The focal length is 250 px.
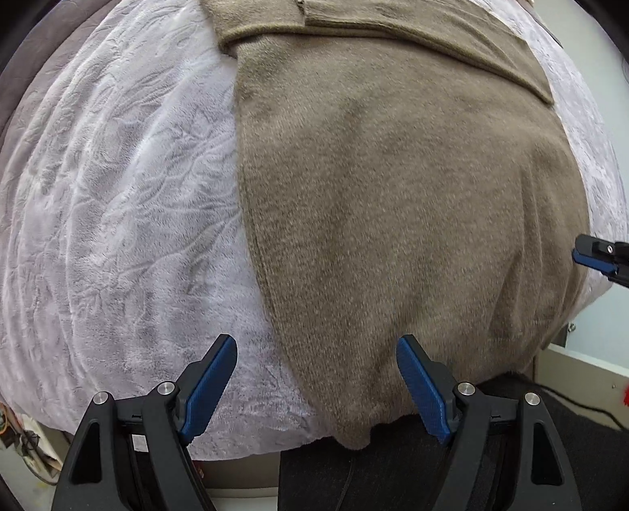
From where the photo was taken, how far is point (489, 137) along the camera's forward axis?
0.145 m

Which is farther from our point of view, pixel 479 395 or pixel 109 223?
pixel 109 223

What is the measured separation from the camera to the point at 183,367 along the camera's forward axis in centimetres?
12.7

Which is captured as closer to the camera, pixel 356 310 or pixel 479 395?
pixel 479 395

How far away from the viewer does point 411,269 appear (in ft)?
0.434

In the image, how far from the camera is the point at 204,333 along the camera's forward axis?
0.132 metres

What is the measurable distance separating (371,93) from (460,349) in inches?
7.28

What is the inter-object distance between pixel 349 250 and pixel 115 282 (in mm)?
148

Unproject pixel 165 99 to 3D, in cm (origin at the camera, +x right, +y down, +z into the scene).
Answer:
(-11.0, -11.8, 13.4)

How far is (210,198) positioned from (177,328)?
3.15 inches

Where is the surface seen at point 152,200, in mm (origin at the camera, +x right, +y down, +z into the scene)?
(-100, -35, 128)

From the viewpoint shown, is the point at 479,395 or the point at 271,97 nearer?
the point at 479,395

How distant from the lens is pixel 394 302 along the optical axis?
5.11 inches

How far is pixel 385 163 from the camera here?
0.141 m

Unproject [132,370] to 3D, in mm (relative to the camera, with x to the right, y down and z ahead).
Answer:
(-124, 75, 122)

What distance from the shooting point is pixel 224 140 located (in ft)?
0.452

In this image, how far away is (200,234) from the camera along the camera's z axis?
0.134 metres

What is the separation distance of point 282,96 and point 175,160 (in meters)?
0.079

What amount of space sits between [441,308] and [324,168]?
106mm

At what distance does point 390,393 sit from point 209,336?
11.7 centimetres

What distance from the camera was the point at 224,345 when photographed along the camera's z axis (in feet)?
0.325
